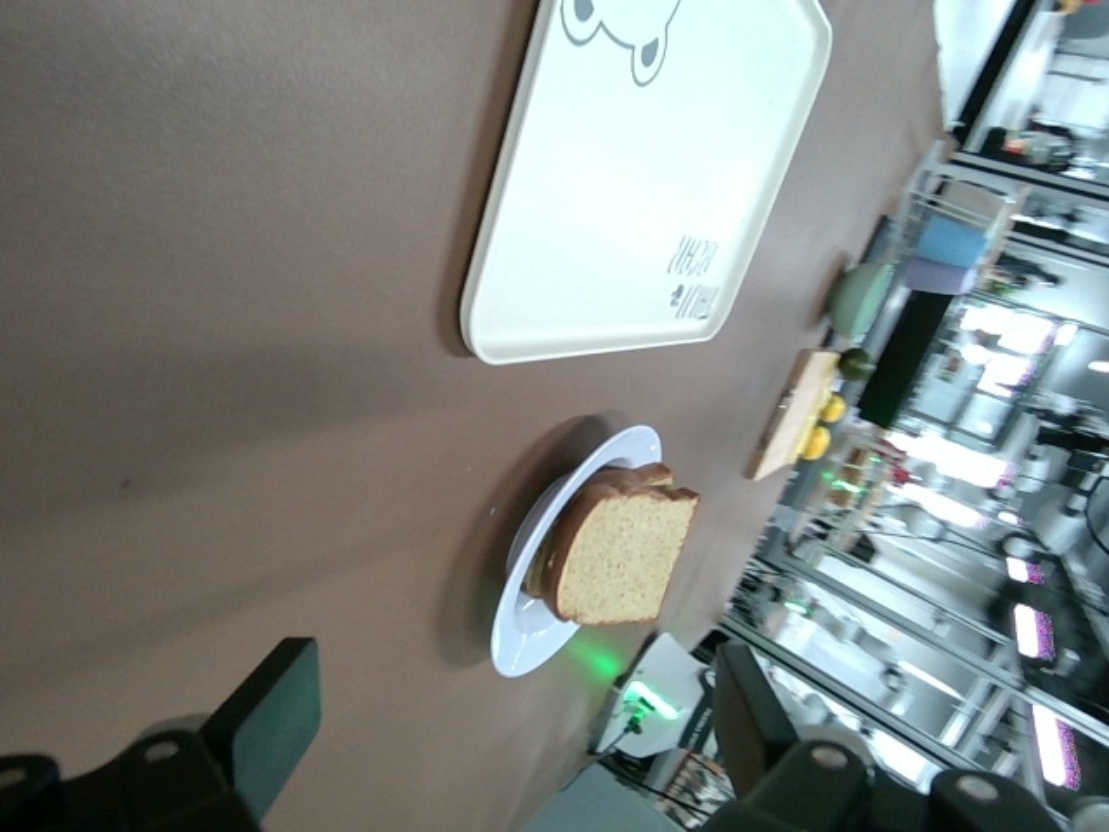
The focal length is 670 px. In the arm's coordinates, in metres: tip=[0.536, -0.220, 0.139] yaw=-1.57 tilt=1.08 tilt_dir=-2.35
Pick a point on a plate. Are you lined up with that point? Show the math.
Plate: pixel (529, 633)
Spot straight below the gripper: (185, 433)
Error right in the picture ≈ 0.142 m
Error up in the picture ≈ -0.318 m
Picture right, in the arm's axes = (cos(yaw), sin(yaw)) = (cos(-1.57), sin(-1.57)) = (0.001, -1.000)
Picture up, in the arm's axes = (-sin(yaw), cos(yaw)) = (1.000, 0.001)
Move = error right · picture right + error up · picture up = 0.142 · (0.001, -1.000) + (-0.318) · (1.000, 0.001) = (-0.318, -0.142) m
Target = tip + move = (0.536, -0.220) + (-0.318, -0.142) = (0.218, -0.362) m
Distance to move = √((-0.318)² + (-0.142)²) = 0.348 m
Lined up (within 0.02 m)? 0.348 ≥ 0.02, so no
